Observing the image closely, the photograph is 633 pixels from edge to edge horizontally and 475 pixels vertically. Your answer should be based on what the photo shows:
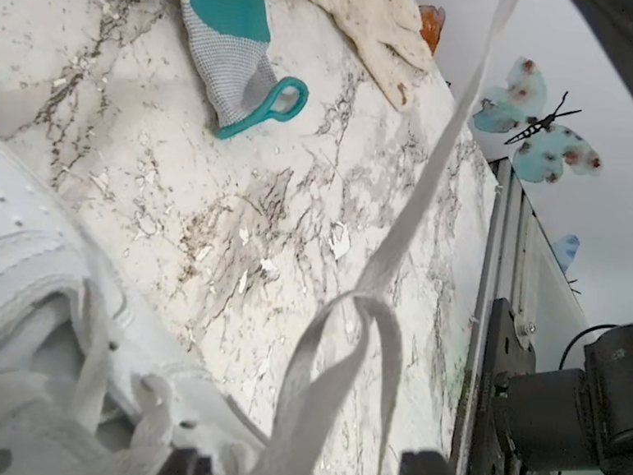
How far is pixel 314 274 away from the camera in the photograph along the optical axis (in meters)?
0.314

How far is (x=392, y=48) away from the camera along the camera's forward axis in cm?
47.2

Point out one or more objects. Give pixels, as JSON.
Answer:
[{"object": "lace", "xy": [447, 137]}]

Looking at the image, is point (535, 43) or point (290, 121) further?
point (535, 43)

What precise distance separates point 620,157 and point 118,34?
1.852ft

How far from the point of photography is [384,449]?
1.001 ft

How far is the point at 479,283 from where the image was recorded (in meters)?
0.502

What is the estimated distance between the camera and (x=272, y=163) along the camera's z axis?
307 millimetres

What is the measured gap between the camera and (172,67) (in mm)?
261

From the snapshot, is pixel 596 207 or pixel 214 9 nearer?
pixel 214 9

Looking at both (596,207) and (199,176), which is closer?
(199,176)

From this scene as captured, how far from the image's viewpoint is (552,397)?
0.403 m

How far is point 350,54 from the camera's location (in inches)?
16.29

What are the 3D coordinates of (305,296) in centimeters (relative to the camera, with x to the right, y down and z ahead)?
(-0.7, 2.8, 30.4)

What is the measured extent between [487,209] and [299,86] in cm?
32.4

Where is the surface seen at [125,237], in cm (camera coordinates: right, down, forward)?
(-7.7, -0.1, 22.2)

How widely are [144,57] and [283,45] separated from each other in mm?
117

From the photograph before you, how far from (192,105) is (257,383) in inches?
5.00
